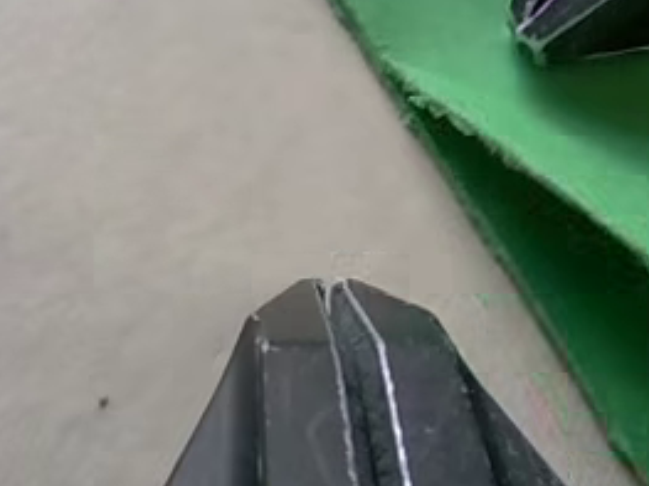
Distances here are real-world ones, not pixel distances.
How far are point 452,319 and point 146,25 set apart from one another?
0.164 ft

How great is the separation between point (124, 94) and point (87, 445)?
0.041m

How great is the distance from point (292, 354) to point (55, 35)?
0.057m

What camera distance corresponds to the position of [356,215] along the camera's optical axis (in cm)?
11.2

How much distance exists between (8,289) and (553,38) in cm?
6.8

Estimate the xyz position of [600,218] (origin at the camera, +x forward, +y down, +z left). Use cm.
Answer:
(11.0, -0.3, -3.0)

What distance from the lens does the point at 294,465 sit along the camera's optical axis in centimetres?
6.5

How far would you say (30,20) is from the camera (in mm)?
112

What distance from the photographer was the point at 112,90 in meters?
0.111

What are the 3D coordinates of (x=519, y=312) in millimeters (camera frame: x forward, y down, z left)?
(111, 8, -22)

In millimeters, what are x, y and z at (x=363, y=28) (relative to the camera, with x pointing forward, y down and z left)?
(122, -27, -5)

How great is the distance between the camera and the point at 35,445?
0.091m

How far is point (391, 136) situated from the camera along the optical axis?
117 mm

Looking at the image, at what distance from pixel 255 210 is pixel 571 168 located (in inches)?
1.45

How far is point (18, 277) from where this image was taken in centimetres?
9.8

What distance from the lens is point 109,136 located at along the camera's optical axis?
10.8 centimetres

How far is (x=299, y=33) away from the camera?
12.1 centimetres
